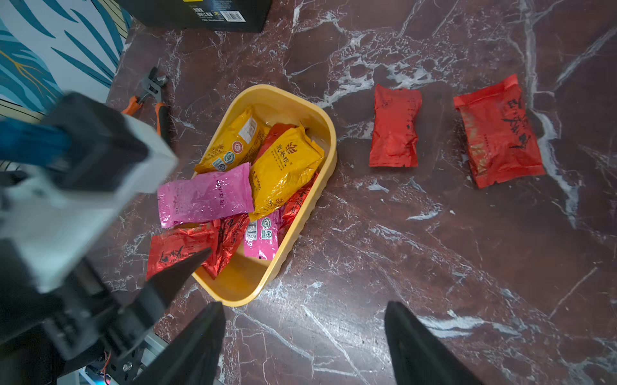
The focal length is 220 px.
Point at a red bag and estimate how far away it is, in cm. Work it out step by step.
Pixel: (393, 130)
Endpoints: (393, 166), (399, 89)
Apparent span = √((399 − 393)² + (166 − 89)²) = 77 px
True span ≈ 9.2 cm
Depth = focal length × true span ÷ apparent span = 220 × 9.2 ÷ 77 = 26.3 cm
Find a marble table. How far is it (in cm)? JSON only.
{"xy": [433, 249], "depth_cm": 24.5}
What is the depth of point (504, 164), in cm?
21.9
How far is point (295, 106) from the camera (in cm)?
27.3
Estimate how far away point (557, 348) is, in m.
0.201
